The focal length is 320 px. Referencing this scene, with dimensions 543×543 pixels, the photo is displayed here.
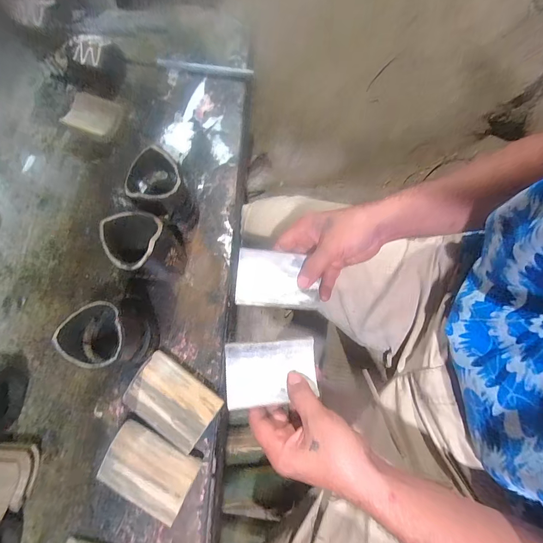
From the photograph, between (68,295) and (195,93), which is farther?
(195,93)

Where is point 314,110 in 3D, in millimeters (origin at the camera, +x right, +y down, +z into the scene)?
(134, -501, 1004)

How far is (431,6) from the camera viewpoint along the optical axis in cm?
106.7

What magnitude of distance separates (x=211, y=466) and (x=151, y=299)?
21.4 cm

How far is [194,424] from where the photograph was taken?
13.98 inches

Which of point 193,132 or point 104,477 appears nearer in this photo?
point 104,477

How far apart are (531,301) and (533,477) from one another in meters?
0.134

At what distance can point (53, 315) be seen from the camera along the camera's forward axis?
0.423 m

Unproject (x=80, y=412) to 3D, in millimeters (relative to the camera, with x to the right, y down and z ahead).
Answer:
(-228, 170, 385)

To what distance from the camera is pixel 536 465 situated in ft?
0.809

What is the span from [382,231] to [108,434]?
0.391 m

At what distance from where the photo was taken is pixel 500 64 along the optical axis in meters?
0.947

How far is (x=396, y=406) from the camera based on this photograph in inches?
17.25

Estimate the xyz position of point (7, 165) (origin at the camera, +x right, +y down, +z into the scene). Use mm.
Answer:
(-400, -161, 487)

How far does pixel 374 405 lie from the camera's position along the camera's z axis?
45.9 centimetres

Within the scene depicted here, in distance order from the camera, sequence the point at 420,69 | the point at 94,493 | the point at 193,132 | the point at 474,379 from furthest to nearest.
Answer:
1. the point at 420,69
2. the point at 193,132
3. the point at 94,493
4. the point at 474,379

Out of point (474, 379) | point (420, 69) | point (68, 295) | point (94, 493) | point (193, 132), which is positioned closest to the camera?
point (474, 379)

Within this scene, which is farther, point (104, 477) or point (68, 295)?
point (68, 295)

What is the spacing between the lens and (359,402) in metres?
0.872

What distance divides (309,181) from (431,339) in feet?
2.600

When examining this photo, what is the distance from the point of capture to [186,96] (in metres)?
0.523

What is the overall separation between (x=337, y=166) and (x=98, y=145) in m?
0.787

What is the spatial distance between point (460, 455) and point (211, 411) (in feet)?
0.934
